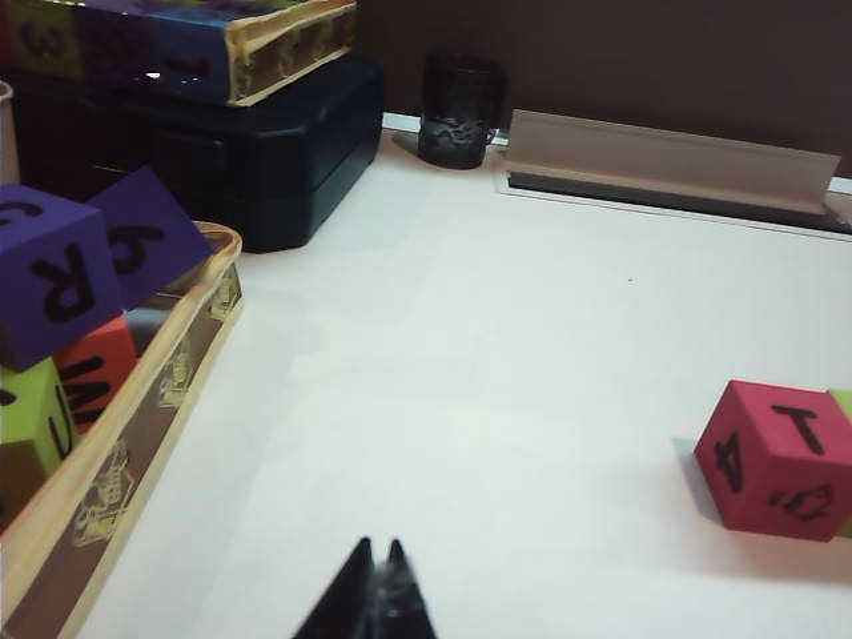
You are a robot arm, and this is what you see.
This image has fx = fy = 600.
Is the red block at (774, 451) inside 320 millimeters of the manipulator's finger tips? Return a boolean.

True

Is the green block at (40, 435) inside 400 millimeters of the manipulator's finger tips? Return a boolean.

True

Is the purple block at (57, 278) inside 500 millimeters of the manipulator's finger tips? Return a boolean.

True

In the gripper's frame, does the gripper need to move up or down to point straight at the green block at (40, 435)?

Down

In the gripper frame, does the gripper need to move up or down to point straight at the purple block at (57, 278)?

Down

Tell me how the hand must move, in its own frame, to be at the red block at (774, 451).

150 millimeters to the right, 94 millimeters down, 135 millimeters forward

